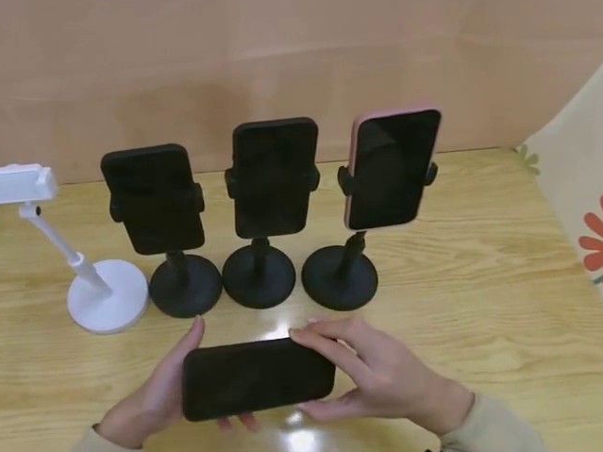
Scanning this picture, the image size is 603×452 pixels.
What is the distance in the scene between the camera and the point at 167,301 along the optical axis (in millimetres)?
673

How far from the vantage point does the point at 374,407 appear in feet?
1.39

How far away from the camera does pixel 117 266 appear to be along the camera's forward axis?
66.4 cm

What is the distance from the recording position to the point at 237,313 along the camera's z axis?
0.67 metres

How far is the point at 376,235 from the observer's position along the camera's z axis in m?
0.78

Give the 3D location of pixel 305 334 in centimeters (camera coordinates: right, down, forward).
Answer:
(0.3, 10.7, 41.1)

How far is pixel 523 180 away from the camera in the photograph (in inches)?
34.54

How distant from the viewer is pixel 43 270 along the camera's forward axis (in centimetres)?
67.7

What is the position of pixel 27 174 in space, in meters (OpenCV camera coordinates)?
(-0.232, -0.048, 0.347)

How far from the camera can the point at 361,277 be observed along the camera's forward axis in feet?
2.34

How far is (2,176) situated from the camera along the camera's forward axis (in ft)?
1.13

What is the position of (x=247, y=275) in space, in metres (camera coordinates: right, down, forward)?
(-0.084, 0.085, 0.695)
